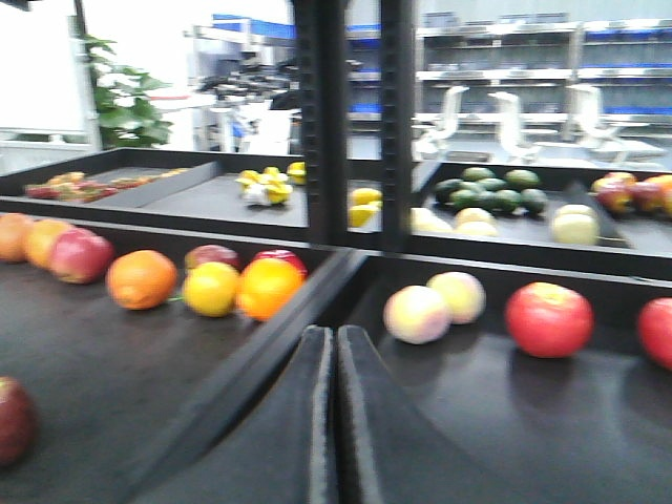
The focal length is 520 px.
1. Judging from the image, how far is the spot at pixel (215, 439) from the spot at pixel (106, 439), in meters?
0.167 meters
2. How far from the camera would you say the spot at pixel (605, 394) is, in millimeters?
596 millimeters
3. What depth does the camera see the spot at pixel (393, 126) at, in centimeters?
79.9 centimeters
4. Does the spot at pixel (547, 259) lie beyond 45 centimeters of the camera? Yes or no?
Yes
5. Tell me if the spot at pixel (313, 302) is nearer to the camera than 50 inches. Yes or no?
Yes
